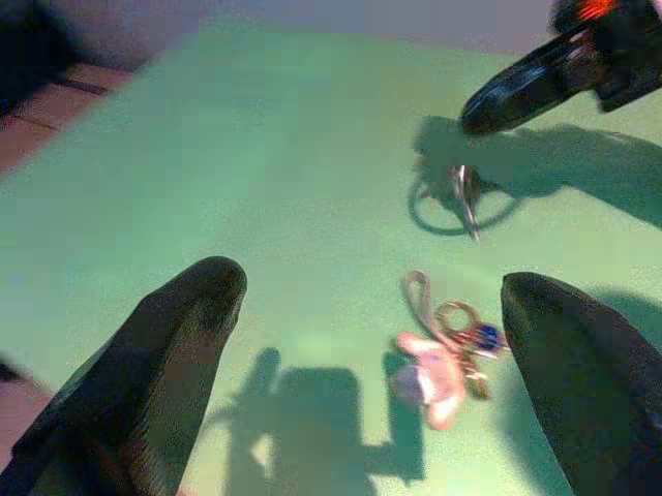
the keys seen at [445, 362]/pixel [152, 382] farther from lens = the keys seen at [445, 362]
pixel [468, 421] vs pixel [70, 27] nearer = pixel [468, 421]
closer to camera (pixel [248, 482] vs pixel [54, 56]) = pixel [248, 482]
